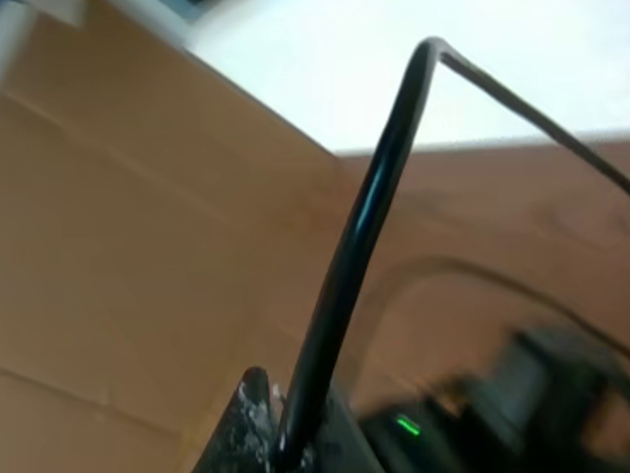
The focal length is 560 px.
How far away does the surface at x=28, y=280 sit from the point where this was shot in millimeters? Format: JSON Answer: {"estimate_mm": 848}
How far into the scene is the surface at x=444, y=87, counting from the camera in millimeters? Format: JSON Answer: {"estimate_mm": 708}
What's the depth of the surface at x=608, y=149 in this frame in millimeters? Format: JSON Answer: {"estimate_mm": 637}
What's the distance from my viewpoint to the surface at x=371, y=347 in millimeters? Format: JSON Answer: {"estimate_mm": 772}
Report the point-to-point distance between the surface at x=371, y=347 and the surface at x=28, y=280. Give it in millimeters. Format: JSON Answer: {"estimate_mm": 541}
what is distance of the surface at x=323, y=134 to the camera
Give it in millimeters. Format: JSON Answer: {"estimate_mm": 1034}
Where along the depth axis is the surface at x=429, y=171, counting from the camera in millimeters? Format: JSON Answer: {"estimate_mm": 854}
